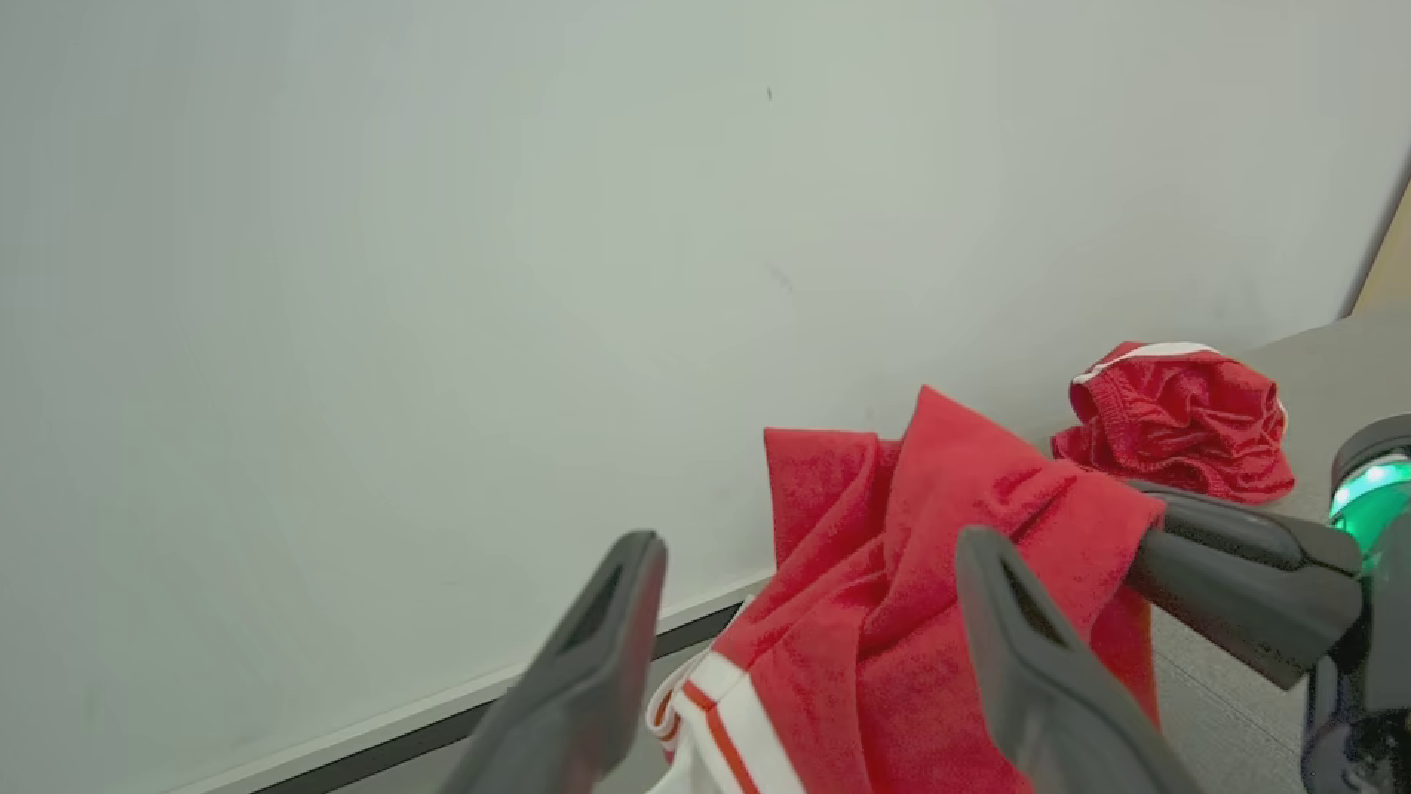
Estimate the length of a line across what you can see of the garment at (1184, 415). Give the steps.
Actual size ≈ 16.1 cm
Endpoints: (1070, 392), (1282, 436)
Size in the image = sqrt((1282 - 1070)^2 + (436 - 392)^2) = 217 px
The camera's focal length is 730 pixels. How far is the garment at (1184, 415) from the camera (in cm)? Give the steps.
Depth = focal length * actual size / size in the image = 730 * 16.1 / 217 = 54.2 cm
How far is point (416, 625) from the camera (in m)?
0.681
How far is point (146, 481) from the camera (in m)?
0.505
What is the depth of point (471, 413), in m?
0.615
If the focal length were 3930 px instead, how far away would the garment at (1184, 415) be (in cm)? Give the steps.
Depth = focal length * actual size / size in the image = 3930 * 16.1 / 217 = 291.6 cm
